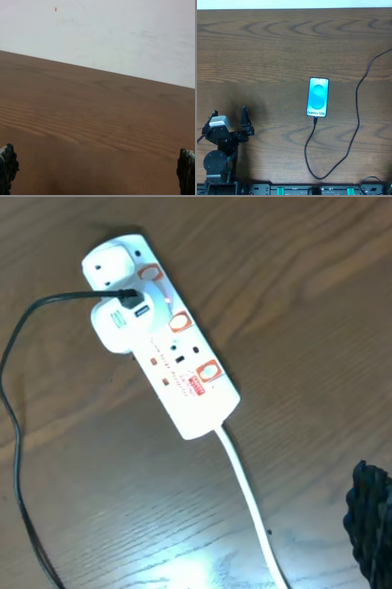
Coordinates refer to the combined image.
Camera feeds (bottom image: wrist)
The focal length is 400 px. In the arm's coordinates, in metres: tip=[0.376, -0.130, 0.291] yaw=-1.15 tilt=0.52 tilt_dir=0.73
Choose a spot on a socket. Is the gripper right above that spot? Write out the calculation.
Socket: pixel (163, 353)
Spot straight below the gripper: (193, 432)
Offset right in the image ≈ -0.029 m
Offset up in the image ≈ 0.073 m
Image right, in the arm's axes = (cos(yaw), sin(yaw)) = (cos(-1.15), sin(-1.15)) = (0.408, -0.913)
Image up, in the arm's axes = (-sin(yaw), cos(yaw)) = (0.913, 0.408)
Move = offset right · image right + offset up · image up = -0.029 · (0.408, -0.913) + 0.073 · (0.913, 0.408) = (0.055, 0.056) m
Goal = tip + move = (0.376, -0.130) + (0.055, 0.056) = (0.431, -0.074) m
Length of the move = √(0.055² + 0.056²) = 0.078 m
Lined up (within 0.02 m)? 0.078 ≥ 0.02, so no
